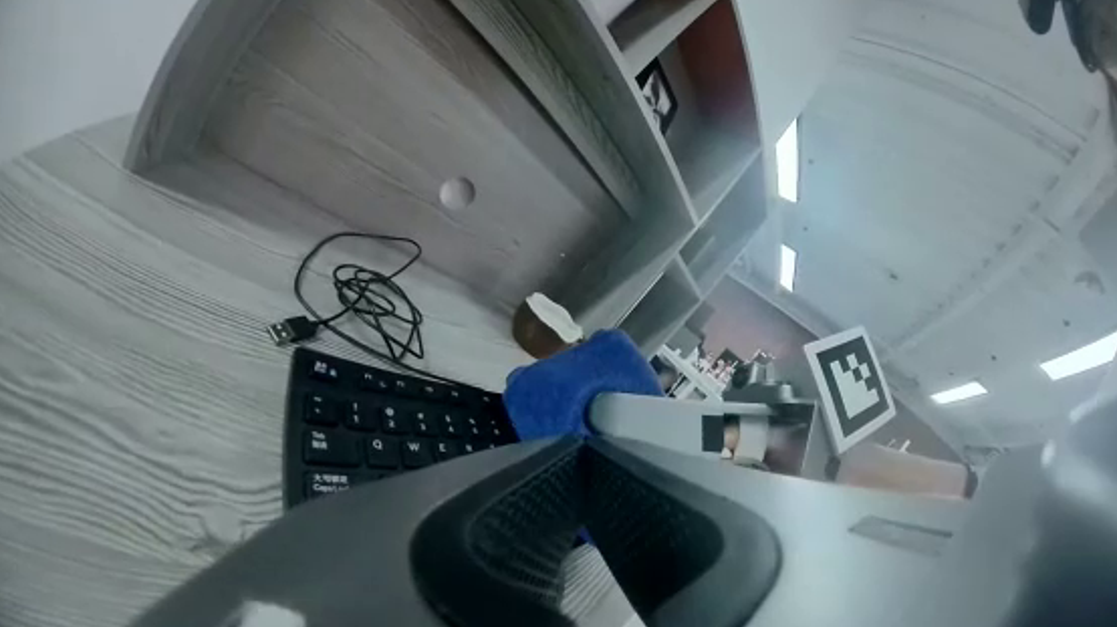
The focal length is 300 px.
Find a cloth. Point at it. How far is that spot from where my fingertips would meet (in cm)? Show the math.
Where the fingertips would meet: at (598, 431), depth ≈ 11.0 cm
Cloth: at (547, 396), depth ≈ 17.6 cm
Ahead = object depth − fingertip depth = 17.6 − 11.0 = 6.6 cm
Right of the fingertips ≈ -2.6 cm
Down from the fingertips ≈ 0.9 cm
Distance = √(ahead² + right² + down²) = √(6.6² + (-2.6)² + 0.9²) = 7.2 cm
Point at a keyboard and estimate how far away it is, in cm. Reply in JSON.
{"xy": [359, 424], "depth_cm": 12.1}
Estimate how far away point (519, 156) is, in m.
0.416
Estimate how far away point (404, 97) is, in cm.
28.8
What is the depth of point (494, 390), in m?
0.289
